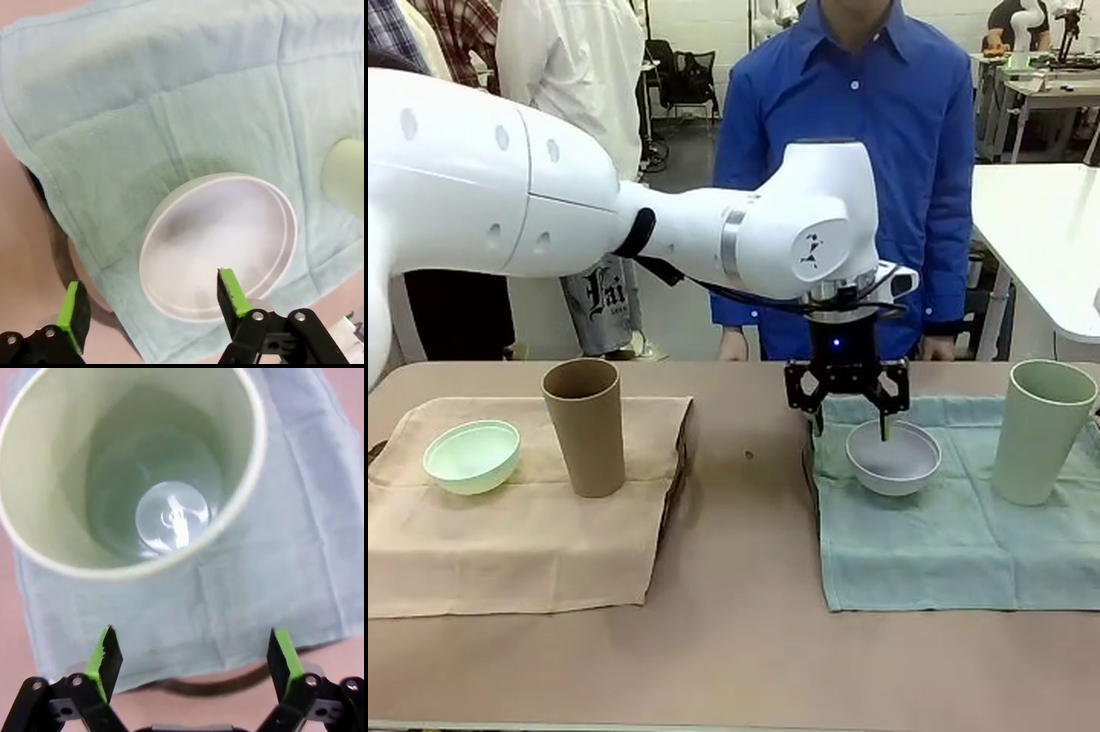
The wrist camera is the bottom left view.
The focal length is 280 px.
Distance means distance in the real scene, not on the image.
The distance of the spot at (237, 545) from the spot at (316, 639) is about 103 mm.
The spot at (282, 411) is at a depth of 221 mm.
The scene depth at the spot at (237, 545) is 221 mm.
